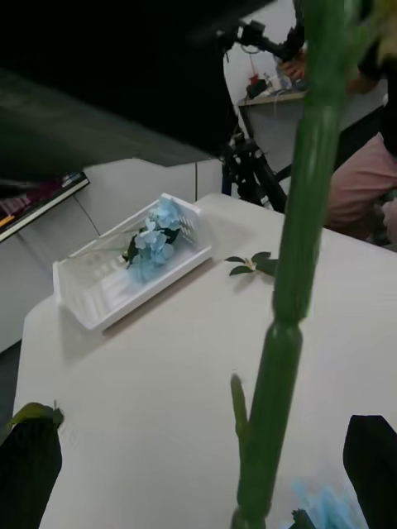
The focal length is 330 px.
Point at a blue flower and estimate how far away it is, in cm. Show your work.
Position in the image: (165, 213)
Endpoints: (156, 207), (179, 223)
Size in the image = √((179 − 156)² + (223 − 207)²) = 28 px
Real size ≈ 7.0 cm
Distance = focal length × real size ÷ size in the image = 330 × 7.0 ÷ 28 = 82.5 cm
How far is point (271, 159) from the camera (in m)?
2.643
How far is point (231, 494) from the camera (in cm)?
35.8
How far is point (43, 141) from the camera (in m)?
0.084
